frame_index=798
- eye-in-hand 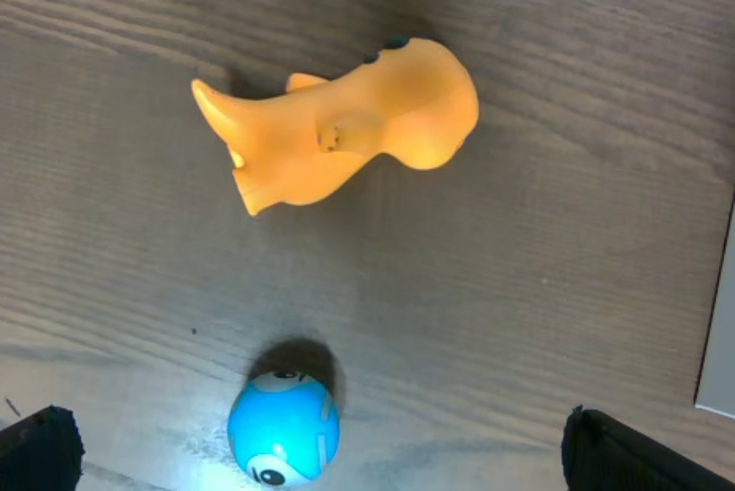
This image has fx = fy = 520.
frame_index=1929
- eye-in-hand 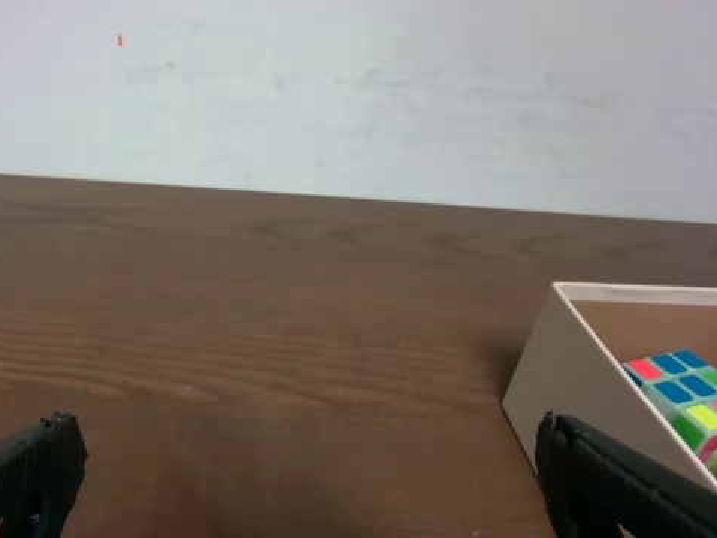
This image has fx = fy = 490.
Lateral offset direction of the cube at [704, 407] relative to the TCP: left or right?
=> right
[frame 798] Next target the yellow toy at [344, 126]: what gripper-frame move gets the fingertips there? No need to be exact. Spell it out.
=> right: one centimetre; up: two centimetres; forward: seventeen centimetres
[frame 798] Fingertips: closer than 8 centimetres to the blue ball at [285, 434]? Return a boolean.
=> false
